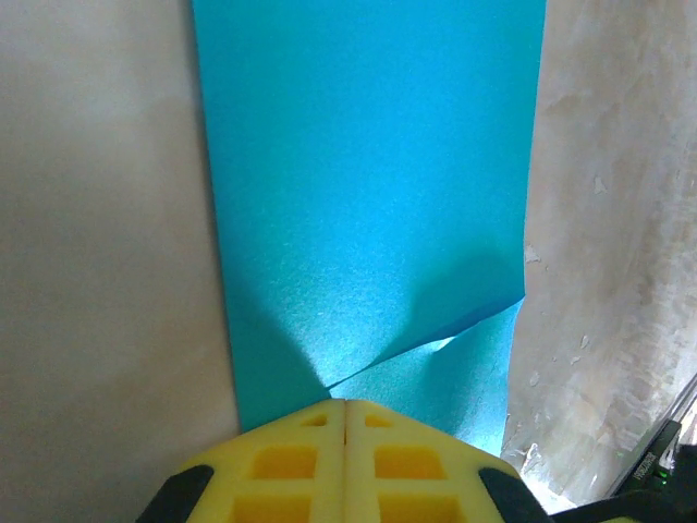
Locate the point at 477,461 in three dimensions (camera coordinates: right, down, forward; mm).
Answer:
(21, 30, 66)

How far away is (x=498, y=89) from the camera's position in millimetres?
106

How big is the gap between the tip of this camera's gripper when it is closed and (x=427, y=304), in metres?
0.034

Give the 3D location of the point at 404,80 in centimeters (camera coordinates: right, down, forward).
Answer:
(1.3, -3.7, 8.5)

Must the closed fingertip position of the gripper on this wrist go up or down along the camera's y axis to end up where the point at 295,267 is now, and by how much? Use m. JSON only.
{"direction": "up", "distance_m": 0.034}

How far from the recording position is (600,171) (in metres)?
0.161

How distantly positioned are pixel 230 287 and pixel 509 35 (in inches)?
3.57

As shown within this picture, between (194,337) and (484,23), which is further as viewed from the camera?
(484,23)

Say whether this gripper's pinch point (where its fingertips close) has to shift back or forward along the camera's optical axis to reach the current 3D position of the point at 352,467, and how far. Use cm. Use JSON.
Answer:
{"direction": "back", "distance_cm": 3.0}

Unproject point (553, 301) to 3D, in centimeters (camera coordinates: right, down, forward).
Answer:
(8.0, 1.3, 16.0)

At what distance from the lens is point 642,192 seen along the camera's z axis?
0.199 meters

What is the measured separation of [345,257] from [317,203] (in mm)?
13

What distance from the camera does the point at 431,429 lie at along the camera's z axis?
7.6 centimetres

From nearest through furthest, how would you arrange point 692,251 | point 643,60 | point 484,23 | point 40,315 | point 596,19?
point 40,315, point 484,23, point 596,19, point 643,60, point 692,251

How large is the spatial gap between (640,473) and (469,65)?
0.390m

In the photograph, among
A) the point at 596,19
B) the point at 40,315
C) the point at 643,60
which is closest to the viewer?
the point at 40,315

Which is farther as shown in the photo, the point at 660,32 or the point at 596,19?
the point at 660,32

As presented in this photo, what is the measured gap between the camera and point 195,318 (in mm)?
68

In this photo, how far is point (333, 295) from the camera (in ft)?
0.280

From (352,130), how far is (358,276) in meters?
0.029

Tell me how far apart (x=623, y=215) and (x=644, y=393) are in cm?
18.4

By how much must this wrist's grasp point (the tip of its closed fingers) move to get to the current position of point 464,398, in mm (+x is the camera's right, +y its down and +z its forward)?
(36, 6, 35)

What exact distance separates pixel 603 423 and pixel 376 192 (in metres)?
0.242

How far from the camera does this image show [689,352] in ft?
1.292

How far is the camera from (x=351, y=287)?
88 mm

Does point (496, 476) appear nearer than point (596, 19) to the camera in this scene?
Yes

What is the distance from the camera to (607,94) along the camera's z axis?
150 mm
